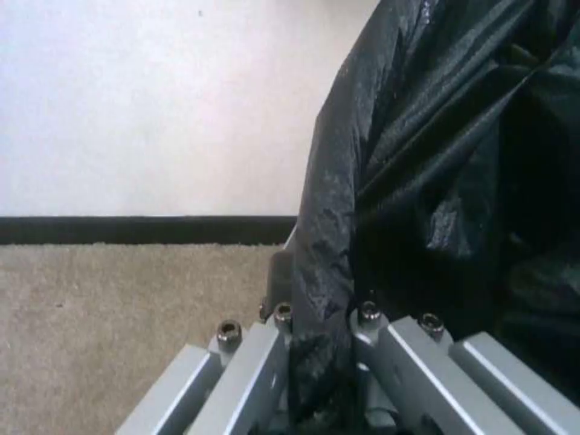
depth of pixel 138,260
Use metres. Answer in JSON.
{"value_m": 0.572}
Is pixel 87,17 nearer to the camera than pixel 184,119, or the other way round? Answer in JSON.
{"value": "pixel 87,17"}
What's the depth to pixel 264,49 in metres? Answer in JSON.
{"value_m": 0.406}
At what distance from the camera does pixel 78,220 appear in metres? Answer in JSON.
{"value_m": 0.557}
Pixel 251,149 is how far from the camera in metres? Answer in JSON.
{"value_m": 0.496}
